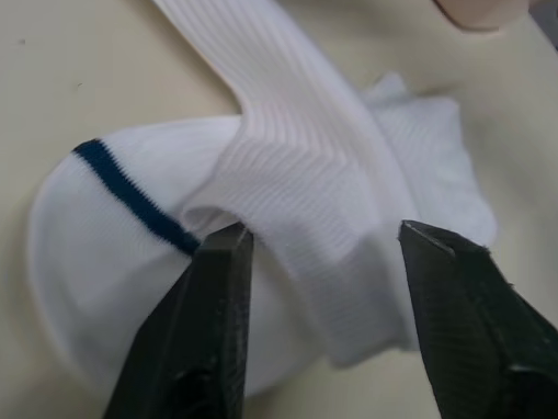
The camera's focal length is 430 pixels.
For the spot at column 377, row 302 and the spot at column 352, row 112, whose distance to the camera is larger? -> The spot at column 352, row 112.
Which of these is closer to the viewer: the spot at column 228, row 336 or the spot at column 91, row 294? -> The spot at column 228, row 336.
I want to know how far the spot at column 52, row 349 is from the camera. In millimeters, please. -> 87 millimetres.
I need the actual distance from the spot at column 377, row 302 to the spot at column 91, row 294, not the on-screen one. In millimeters, please. -> 63 millimetres.
Let me know the depth of the spot at column 105, row 174. In millimeters, please. -> 107 millimetres.
How far is the spot at column 52, row 349 to the spot at column 352, row 112, in millimeters? -> 93 millimetres.
What's the camera depth reading for the spot at column 63, row 190, in millimeters? -> 99 millimetres.
